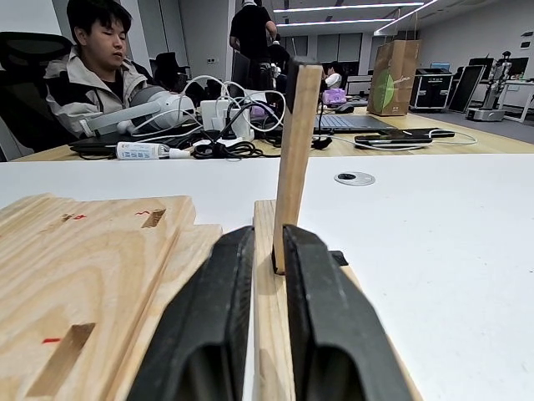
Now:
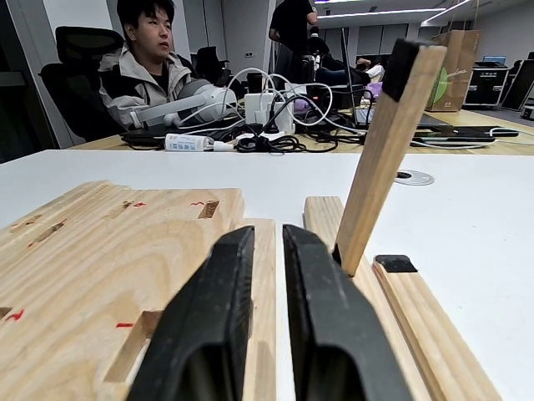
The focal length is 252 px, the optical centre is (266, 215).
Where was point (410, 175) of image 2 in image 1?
[354, 176]
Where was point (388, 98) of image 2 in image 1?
[288, 110]
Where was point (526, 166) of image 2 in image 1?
[457, 164]
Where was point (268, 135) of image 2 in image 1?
[225, 141]
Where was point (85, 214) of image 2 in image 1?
[21, 230]
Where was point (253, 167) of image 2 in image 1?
[208, 173]
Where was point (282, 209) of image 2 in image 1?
[232, 214]
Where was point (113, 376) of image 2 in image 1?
[38, 390]
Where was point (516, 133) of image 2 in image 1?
[453, 133]
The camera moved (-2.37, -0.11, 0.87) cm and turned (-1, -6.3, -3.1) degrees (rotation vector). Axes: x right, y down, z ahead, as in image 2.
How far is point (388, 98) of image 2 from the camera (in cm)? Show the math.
Match in image 1: (288, 110)
Lens distortion: small
Corrected for the turn = (288, 110) rotated by (1, 6.3, 3.1) degrees = (323, 105)
Parallax in x = 323 - 388 = -65 px
Pixels from centre = 323 - 266 = 57 px
Depth = (focal length · move right - pixels from centre · move ahead) / parallax = (252 · (-2.37) - 57 · 0.87) / (-65) = (-597.24 - 49.59) / (-65) = -646.83 / (-65) = 10.0 cm
